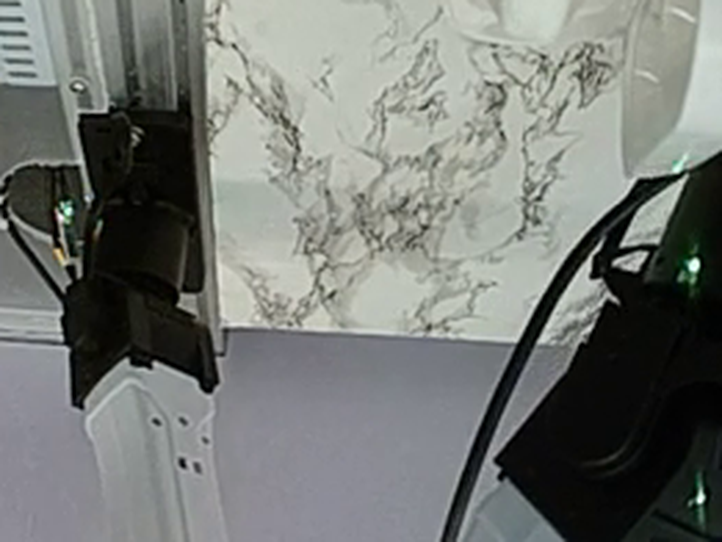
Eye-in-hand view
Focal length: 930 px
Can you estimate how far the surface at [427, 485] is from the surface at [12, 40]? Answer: 48.8 centimeters
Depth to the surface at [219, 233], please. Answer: 64.3 centimeters
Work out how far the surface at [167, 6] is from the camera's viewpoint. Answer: 47.1 centimeters
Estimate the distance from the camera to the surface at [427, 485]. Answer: 77.2 centimeters
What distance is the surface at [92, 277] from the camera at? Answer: 54.5 centimeters
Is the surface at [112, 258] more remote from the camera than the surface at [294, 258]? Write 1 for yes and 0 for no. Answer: 0
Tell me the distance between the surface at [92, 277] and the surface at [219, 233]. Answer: 12.0 centimeters
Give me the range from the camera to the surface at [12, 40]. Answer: 48.9 centimeters
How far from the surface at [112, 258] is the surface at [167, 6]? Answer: 15.8 centimeters
